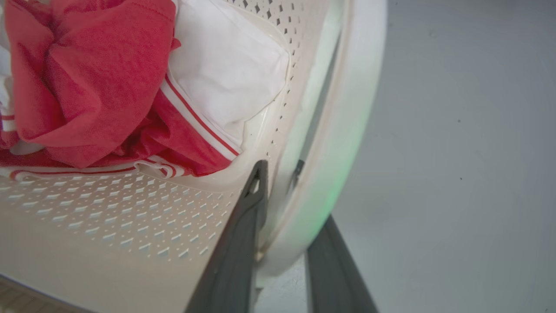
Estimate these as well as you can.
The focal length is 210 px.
Question: Estimate depth: the point at (437, 131).
Answer: Depth: 8.9 inches.

Question: Give me the range from the camera to the point at (406, 141).
Answer: Approximately 9.0 inches.

Question: Between the point at (504, 254) and the point at (388, 214), what's the distance?
Answer: 5.8 inches or so.

